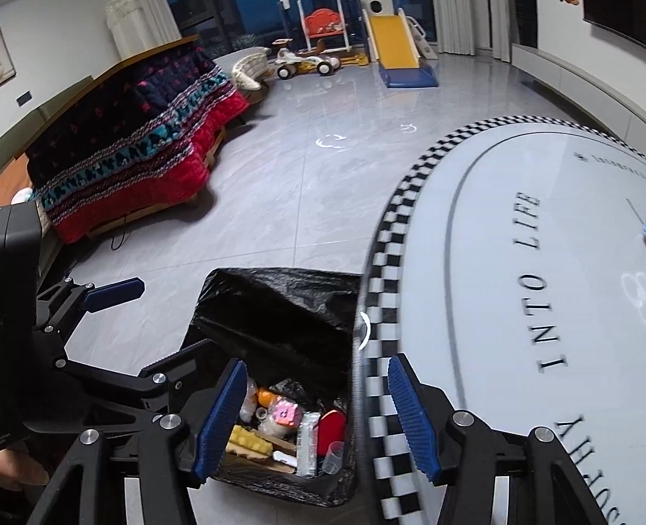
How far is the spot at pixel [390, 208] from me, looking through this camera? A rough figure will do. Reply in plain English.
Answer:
Close to 255 millimeters.
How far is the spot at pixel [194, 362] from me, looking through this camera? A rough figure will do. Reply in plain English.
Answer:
Close to 146 millimeters.
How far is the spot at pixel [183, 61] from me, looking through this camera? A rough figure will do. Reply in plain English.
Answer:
Close to 997 millimeters.
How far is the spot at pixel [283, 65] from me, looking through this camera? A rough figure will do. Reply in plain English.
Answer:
Close to 2239 millimeters.
